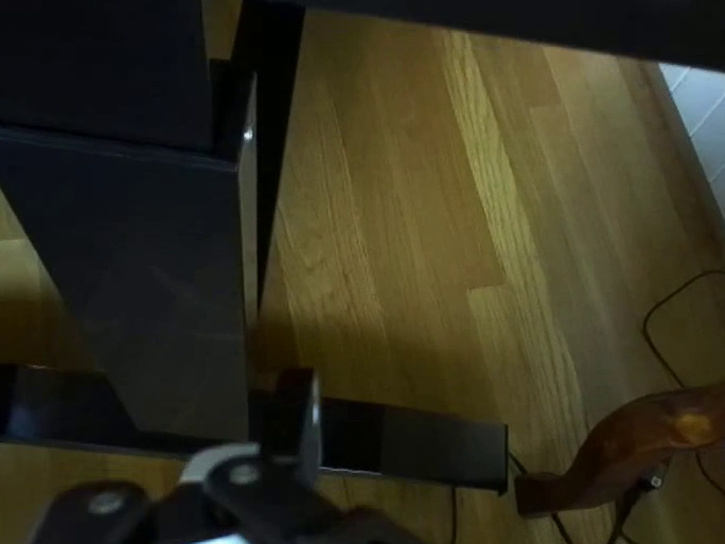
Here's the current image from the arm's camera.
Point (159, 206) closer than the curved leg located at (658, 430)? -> yes
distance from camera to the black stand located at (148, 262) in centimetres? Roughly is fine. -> 39 centimeters
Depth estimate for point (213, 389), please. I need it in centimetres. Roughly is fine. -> 58 centimeters
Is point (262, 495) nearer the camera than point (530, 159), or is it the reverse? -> point (262, 495)
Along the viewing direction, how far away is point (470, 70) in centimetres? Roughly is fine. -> 117 centimeters
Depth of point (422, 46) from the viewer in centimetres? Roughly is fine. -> 118 centimeters
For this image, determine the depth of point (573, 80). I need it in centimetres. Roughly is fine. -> 118 centimeters
